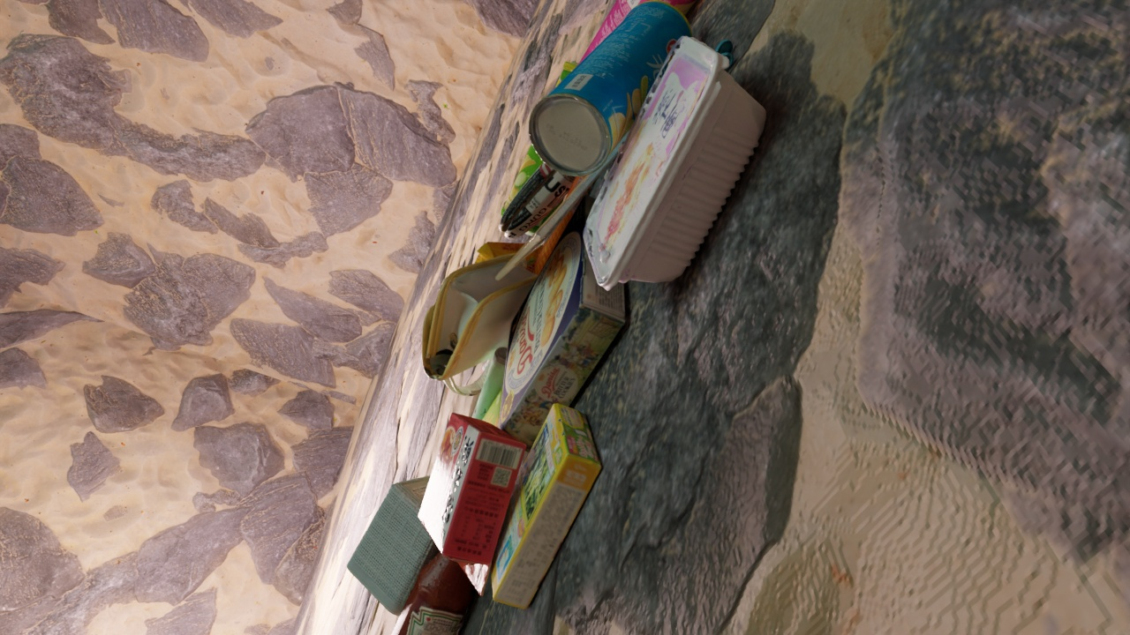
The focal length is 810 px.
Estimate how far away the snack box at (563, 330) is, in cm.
76.2
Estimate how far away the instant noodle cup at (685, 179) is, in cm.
58.8
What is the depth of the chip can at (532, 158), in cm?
103.6
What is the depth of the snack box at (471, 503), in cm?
69.4
